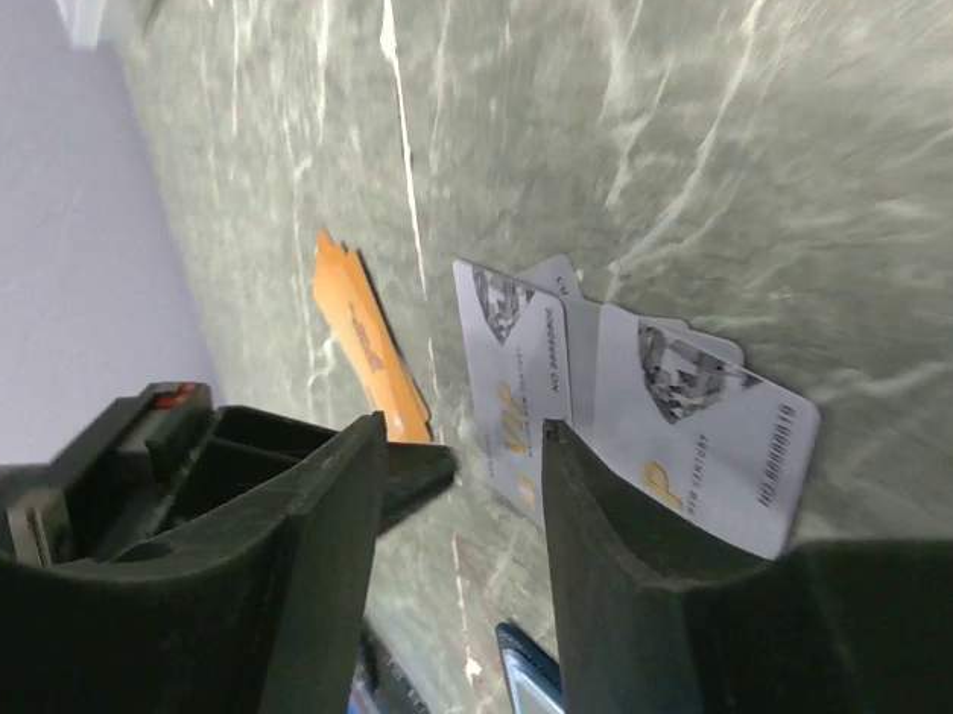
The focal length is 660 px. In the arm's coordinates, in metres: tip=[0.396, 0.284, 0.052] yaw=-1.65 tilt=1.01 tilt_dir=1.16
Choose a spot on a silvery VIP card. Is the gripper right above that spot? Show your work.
Silvery VIP card: at (704, 432)
Where the gripper would land: (591, 373)
Error right in the picture ≈ 0.033 m
Error up in the picture ≈ 0.004 m
Picture right, in the arm's axes = (cos(yaw), sin(yaw)) = (cos(-1.65), sin(-1.65)) = (-0.079, -0.997)
Picture up, in the arm's axes = (-sin(yaw), cos(yaw)) = (0.997, -0.079)
Move = error right × picture right + error up × picture up = 0.033 × (-0.079, -0.997) + 0.004 × (0.997, -0.079) = (0.001, -0.033) m
New position = tip + move = (0.396, 0.284) + (0.001, -0.033) = (0.397, 0.251) m
Length of the move = √(0.001² + (-0.033)²) = 0.033 m
Lined up (within 0.02 m)? 0.033 ≥ 0.02, so no
